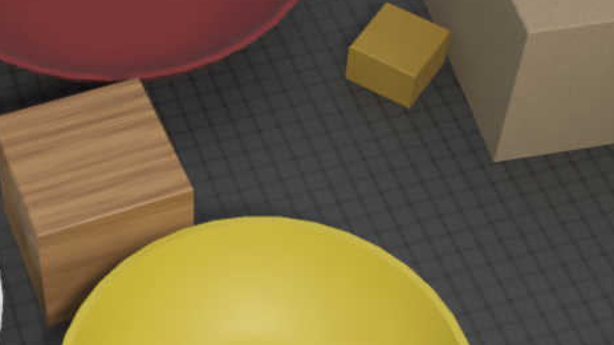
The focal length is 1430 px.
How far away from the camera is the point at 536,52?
21.33 inches

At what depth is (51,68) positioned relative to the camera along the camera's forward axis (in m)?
0.585

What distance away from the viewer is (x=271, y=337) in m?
0.523

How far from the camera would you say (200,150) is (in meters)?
0.584

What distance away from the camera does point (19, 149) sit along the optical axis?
0.505 meters
